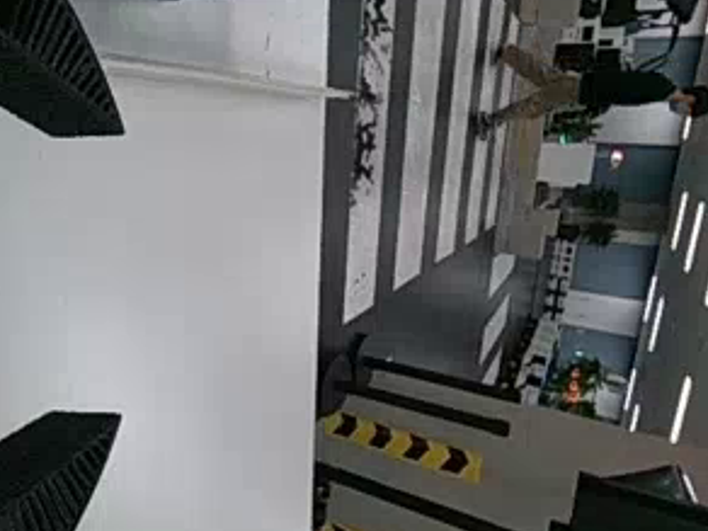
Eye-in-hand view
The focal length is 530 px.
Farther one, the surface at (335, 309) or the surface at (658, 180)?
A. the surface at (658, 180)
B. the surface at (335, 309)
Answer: A.
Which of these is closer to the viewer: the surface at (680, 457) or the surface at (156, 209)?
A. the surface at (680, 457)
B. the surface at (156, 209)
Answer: B.
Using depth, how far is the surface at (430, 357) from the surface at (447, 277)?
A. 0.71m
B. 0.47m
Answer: A.
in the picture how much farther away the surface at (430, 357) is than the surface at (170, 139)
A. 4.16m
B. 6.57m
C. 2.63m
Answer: A.
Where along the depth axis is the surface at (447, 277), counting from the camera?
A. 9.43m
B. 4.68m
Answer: B.
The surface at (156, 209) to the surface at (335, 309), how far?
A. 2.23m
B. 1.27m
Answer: A.
